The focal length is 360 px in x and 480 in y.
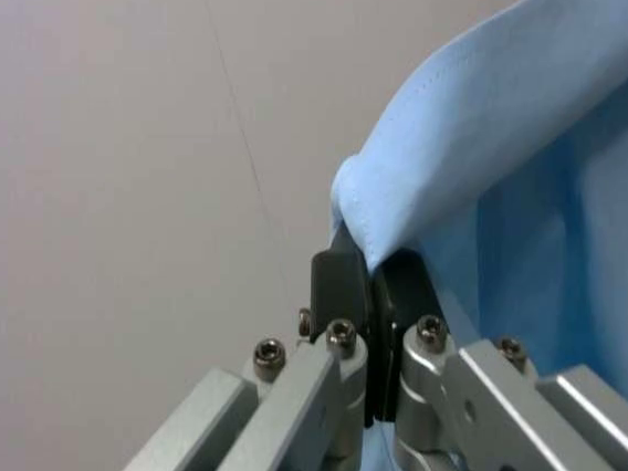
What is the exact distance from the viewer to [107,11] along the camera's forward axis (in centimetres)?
60.6

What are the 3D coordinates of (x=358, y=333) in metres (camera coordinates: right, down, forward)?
(0.012, 0.021, 0.099)

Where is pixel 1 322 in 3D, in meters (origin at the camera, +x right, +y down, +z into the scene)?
(-0.509, 0.106, 0.588)

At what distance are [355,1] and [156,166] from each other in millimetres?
436

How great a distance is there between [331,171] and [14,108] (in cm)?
52.6

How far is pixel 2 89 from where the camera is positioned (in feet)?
1.900

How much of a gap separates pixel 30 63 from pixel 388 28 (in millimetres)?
622

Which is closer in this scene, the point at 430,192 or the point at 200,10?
the point at 430,192

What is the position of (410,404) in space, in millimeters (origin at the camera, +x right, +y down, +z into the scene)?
(26, 34, 95)

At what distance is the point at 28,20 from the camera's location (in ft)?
1.914

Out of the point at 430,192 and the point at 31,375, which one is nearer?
the point at 430,192

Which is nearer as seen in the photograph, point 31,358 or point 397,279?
point 397,279

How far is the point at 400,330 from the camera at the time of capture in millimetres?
97

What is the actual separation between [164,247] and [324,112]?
346mm

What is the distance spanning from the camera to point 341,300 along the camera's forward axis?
10.6 cm

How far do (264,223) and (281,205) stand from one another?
4.1 cm

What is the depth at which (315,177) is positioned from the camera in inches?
27.06

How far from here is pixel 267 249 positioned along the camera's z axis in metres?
0.672

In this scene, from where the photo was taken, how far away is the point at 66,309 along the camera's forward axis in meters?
0.606

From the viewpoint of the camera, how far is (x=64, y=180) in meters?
0.601

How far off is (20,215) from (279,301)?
17.22 inches
